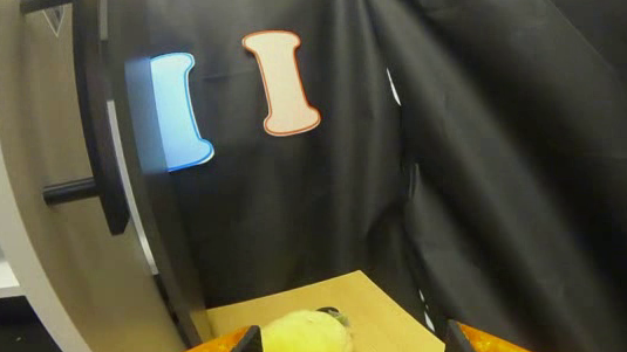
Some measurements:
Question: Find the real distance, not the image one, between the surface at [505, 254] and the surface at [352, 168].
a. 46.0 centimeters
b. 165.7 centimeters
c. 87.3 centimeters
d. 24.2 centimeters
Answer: a

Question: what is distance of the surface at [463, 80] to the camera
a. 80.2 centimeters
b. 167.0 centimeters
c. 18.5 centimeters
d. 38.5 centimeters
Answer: a

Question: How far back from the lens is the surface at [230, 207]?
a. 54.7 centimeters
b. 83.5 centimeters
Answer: b

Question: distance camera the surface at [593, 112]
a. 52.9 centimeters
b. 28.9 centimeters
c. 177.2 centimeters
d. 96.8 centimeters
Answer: a

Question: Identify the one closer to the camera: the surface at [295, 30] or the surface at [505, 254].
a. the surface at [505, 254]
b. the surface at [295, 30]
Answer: a

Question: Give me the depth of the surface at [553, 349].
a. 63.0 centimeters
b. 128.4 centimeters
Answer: a

